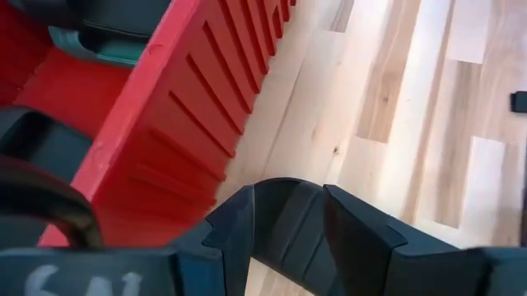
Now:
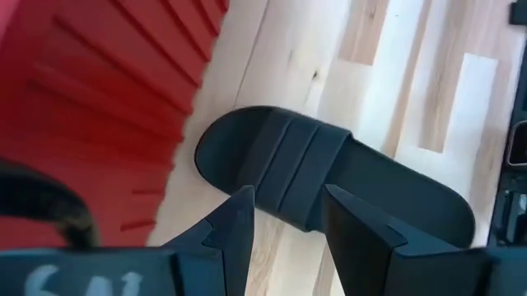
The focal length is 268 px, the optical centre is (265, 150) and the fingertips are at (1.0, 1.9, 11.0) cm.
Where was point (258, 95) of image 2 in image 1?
[284, 167]
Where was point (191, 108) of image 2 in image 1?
[224, 175]
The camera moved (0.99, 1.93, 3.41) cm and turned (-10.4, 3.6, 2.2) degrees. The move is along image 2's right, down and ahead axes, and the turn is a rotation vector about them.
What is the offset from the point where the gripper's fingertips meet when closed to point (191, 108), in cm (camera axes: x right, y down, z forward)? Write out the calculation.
Same point in image 1: (224, 175)
Lens distortion: small
Corrected for the turn = (224, 175) rotated by (10.4, -3.6, -2.2) degrees = (207, 128)
Shift in y = 128 - 108 = 20 px
Pixels from centre = 128 - 150 = -22 px
Depth = (focal length × move down - pixels from centre × move ahead) / shift = (268 × 1.93 - (-22) × 3.41) / 20 = (517.24 - (-75.02)) / 20 = 592.26 / 20 = 29.6 cm
Right of the camera = (x - centre x) × depth / focal length = (191 - 265) × 29.6 / 268 = -8.2 cm
Down from the camera = (y - centre y) × depth / focal length = (108 - 150) × 29.6 / 268 = -4.6 cm
From the fingertips = (right, down, depth) - fingertips = (-8.2, -4.6, 29.6) - (1.0, 1.9, 11.0) = (-9.2, -6.5, 18.6) cm
Would the fingertips close on that exact spot? no
